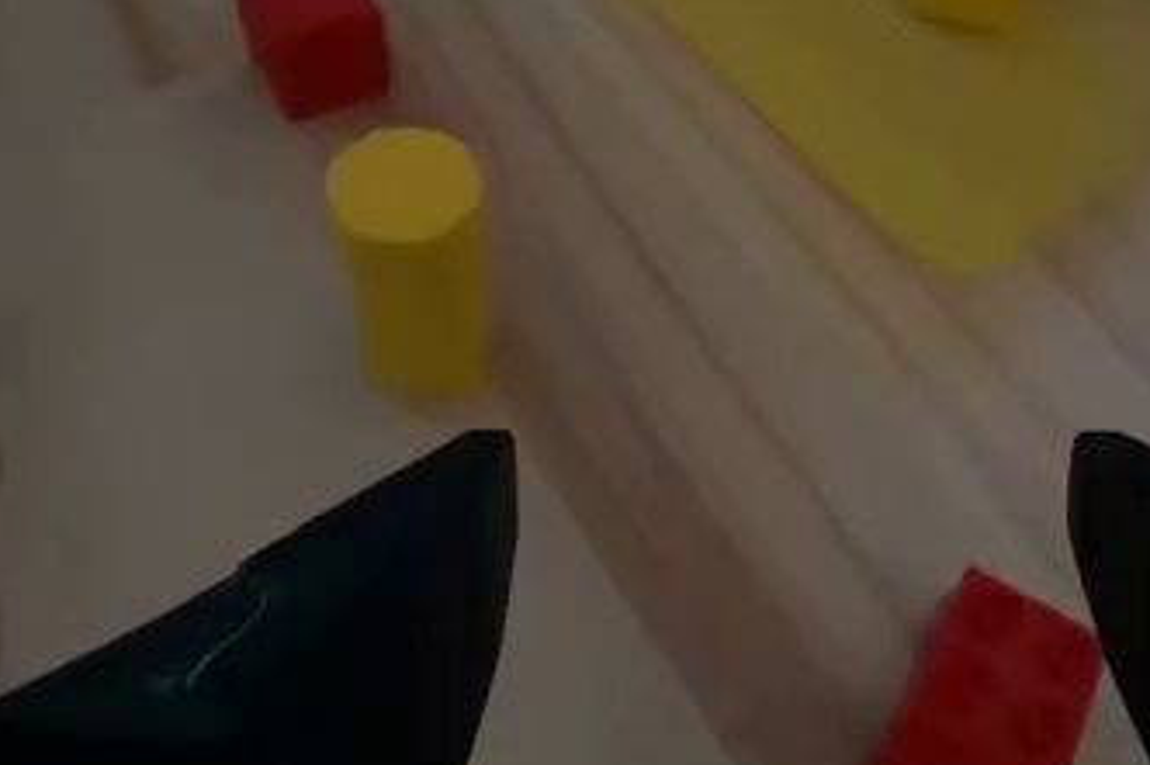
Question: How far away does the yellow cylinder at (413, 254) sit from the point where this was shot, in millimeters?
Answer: 217 millimeters.

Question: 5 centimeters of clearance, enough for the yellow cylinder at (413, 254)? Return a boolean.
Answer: True

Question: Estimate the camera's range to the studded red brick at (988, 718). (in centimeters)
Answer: 21.6 centimeters.

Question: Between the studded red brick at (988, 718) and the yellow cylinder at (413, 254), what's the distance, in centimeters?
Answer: 14.2 centimeters.

